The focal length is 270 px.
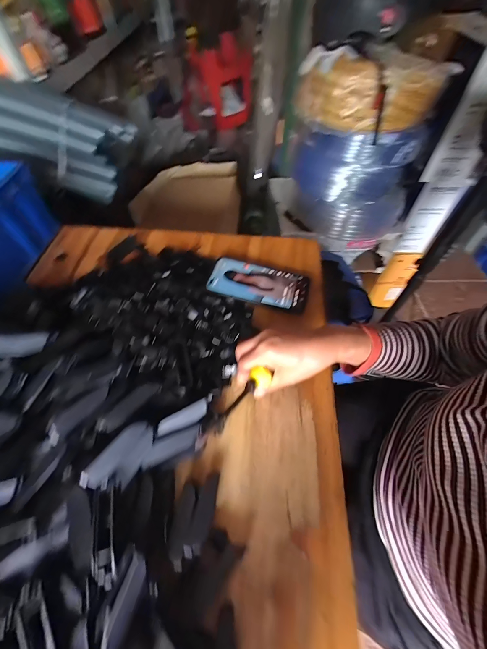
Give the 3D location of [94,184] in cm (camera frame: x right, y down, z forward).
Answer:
(-39.7, -37.4, 71.7)

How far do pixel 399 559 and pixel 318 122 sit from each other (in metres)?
0.881

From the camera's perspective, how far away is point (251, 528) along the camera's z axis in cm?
27.4

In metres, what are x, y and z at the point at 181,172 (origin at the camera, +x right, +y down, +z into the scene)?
(-0.243, -0.599, 1.058)

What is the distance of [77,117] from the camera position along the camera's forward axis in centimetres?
67.0

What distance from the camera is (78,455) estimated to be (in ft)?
0.893

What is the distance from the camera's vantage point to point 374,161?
74.6cm

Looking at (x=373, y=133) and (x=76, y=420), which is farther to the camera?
(x=373, y=133)

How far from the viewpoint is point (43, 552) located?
22.7 centimetres

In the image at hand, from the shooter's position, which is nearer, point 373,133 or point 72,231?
point 72,231

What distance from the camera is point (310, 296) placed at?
42.3cm

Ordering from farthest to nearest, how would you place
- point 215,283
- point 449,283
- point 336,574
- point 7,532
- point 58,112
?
point 449,283 → point 58,112 → point 215,283 → point 336,574 → point 7,532

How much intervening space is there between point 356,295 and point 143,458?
0.686 m

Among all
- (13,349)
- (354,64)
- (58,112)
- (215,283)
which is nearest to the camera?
(13,349)

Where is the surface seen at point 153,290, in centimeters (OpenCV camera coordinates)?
(-13.2, -5.0, 39.6)

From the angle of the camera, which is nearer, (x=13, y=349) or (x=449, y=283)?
(x=13, y=349)

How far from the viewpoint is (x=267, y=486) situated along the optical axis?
0.964 feet

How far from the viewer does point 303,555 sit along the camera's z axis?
0.854 ft

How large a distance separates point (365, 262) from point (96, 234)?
89.9cm

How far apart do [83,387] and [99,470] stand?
0.297 ft

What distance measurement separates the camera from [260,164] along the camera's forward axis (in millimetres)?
1332

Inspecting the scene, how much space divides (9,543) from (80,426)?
0.098 meters

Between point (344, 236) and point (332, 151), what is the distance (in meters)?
0.253
